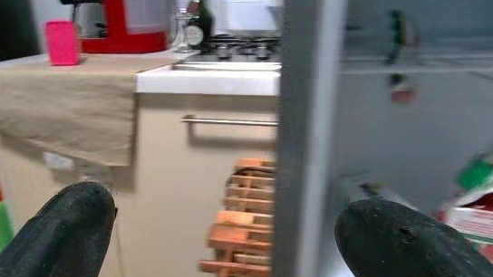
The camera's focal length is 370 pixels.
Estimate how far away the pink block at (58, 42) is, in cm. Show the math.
True span ≈ 7.0 cm
Endpoints: (47, 43), (79, 41)
Span in the image = sqrt((79 - 47)^2 + (43 - 41)^2) = 32 px
Distance from the camera = focal length * true span / span in the image = 370 * 7.0 / 32 = 80.9 cm
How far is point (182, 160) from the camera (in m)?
0.76
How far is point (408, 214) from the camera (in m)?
0.08
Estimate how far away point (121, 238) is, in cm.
89.0
